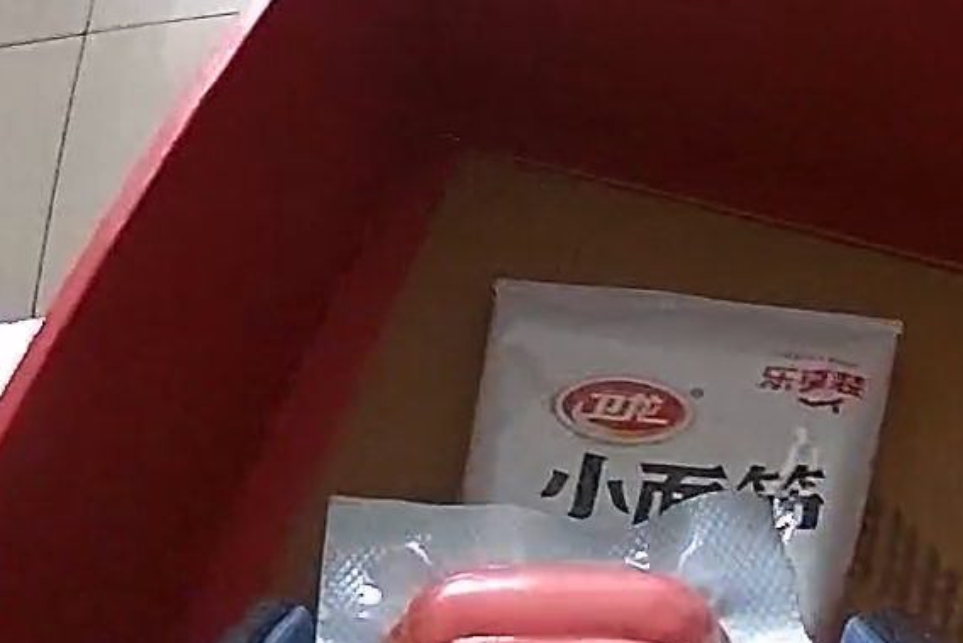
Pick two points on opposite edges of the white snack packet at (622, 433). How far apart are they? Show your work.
Physical size ≈ 6.5 cm
Edges: (476, 406), (868, 480)
Apparent size = √((868 − 476)² + (480 − 406)²) = 399 px
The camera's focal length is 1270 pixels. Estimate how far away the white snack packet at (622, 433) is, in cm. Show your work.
Depth = focal length × physical size ÷ apparent size = 1270 × 6.5 ÷ 399 = 20.7 cm
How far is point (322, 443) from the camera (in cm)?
21.9
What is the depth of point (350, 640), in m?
0.145
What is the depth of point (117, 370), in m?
0.168
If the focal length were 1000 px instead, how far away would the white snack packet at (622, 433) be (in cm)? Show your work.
Depth = focal length × physical size ÷ apparent size = 1000 × 6.5 ÷ 399 = 16.3 cm
